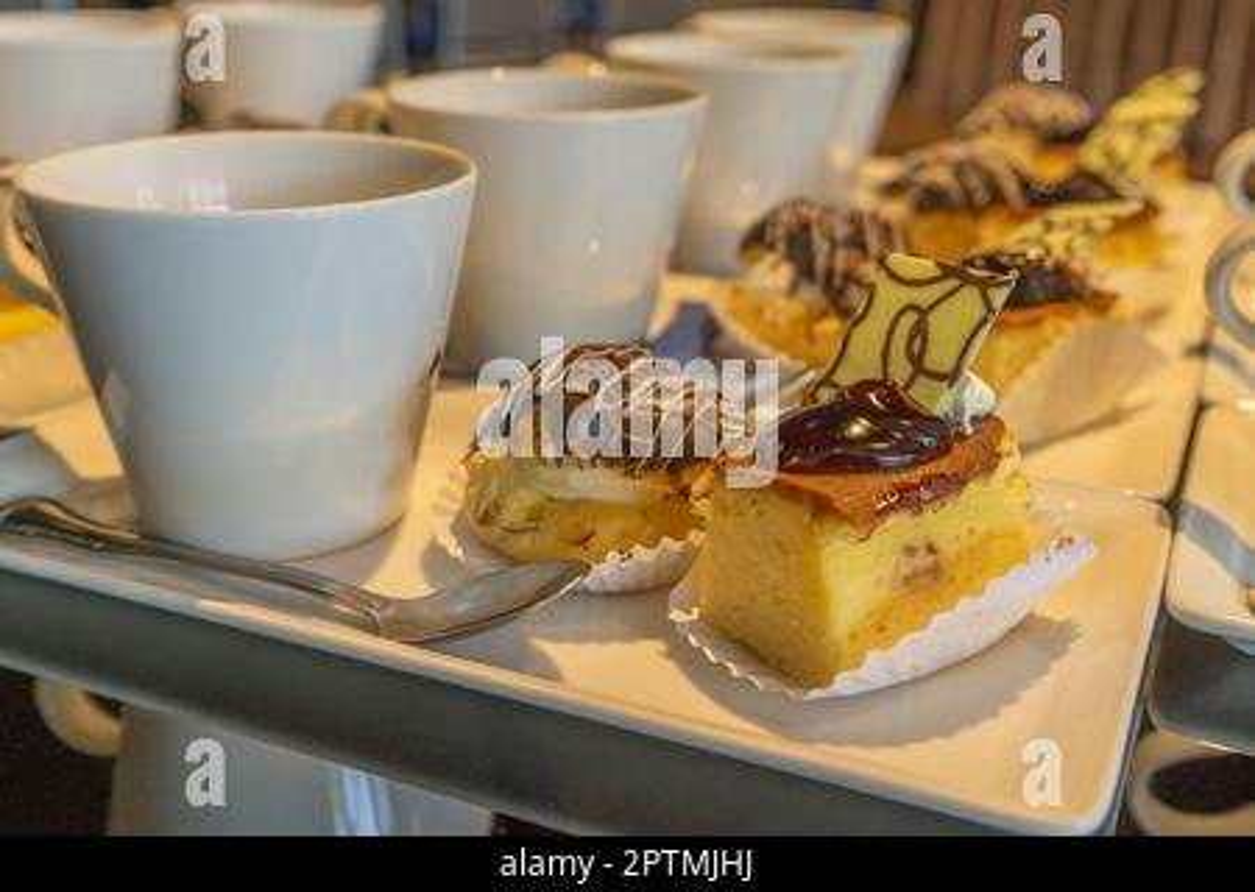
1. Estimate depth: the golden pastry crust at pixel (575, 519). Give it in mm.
426 mm
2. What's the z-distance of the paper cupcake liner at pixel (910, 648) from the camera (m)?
0.387 m
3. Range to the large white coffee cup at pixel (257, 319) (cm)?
40.6 cm
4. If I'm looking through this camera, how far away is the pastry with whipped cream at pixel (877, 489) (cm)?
38.8 cm
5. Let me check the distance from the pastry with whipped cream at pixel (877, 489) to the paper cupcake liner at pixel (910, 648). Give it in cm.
2.8 cm
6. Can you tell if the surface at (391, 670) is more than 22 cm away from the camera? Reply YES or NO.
YES
